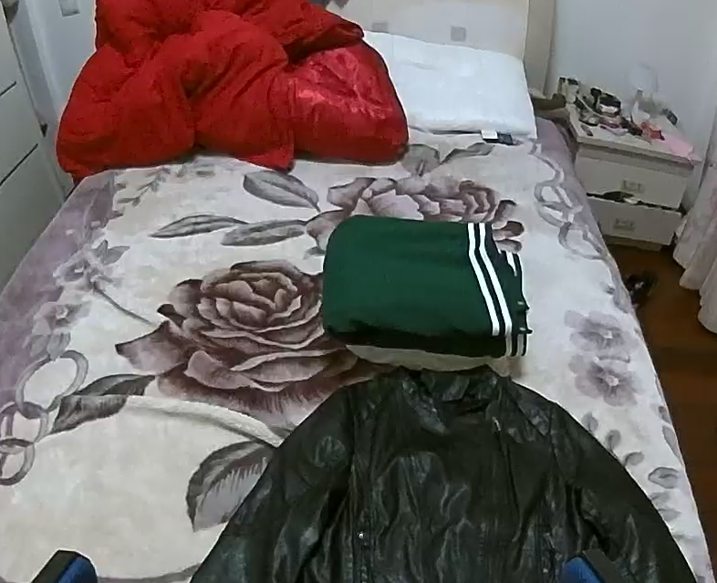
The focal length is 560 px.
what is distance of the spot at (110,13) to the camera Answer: About 166 centimetres.
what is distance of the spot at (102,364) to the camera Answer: About 97 centimetres.
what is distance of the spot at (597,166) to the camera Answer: About 218 centimetres.
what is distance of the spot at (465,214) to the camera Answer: About 137 centimetres.
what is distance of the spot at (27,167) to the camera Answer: About 211 centimetres.
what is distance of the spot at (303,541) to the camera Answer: About 64 centimetres.
